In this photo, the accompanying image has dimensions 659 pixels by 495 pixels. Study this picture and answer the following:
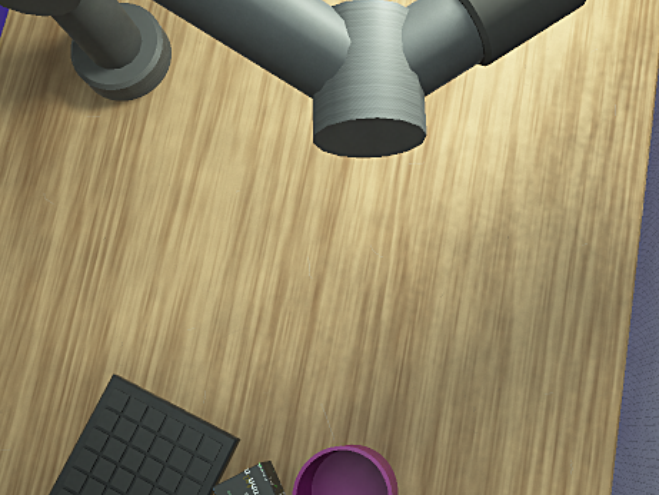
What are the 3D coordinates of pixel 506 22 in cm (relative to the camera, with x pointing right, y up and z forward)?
(10.8, 13.7, 49.0)

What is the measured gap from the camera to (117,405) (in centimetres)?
73.1

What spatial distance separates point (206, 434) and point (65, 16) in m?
0.376

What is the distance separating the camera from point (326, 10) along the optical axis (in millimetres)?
484

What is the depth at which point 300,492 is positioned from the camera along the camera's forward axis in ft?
2.138

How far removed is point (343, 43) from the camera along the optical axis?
481 mm

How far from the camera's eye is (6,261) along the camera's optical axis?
795 mm

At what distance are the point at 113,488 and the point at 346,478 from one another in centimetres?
20.3

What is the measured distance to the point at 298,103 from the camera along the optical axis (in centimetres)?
79.1

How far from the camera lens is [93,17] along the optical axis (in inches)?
27.60

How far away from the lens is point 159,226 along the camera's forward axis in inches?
30.78

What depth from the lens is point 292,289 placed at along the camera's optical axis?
2.463ft

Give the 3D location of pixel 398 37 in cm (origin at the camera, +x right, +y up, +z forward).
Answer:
(4.1, 12.6, 48.6)

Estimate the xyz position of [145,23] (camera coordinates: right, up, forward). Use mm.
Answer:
(-179, 217, 793)
